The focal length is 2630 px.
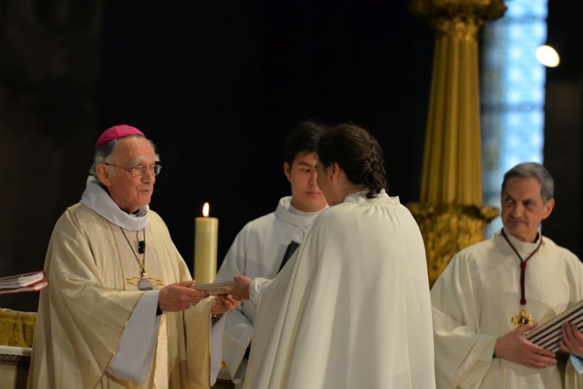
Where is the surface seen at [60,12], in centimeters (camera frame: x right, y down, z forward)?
(-145, -114, 1645)

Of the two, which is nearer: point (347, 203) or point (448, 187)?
point (347, 203)

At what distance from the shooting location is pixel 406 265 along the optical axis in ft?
34.6

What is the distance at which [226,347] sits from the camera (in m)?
12.7

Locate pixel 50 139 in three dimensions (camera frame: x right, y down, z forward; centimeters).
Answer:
(-148, -34, 1615)

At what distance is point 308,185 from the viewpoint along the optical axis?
13.5 m

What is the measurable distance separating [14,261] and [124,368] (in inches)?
181

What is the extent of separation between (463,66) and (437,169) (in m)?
0.69

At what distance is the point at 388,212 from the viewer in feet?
34.8

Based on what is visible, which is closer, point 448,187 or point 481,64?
point 448,187

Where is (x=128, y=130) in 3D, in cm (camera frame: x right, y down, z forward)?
(-74, -29, 1200)

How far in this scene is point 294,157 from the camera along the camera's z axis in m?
13.4

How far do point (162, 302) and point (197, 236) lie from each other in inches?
13.8

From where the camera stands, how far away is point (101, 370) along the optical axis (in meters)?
11.2

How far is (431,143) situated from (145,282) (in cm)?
505

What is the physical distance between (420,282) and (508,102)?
29.3ft

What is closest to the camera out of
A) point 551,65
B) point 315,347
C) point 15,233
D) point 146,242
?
point 315,347

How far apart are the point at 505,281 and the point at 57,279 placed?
3066 millimetres

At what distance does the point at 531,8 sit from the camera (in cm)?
1938

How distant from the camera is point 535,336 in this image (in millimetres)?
12754

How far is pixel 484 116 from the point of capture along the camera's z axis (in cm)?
1960

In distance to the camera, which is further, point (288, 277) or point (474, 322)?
point (474, 322)

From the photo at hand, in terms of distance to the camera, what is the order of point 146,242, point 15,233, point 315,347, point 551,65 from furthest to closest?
point 551,65, point 15,233, point 146,242, point 315,347
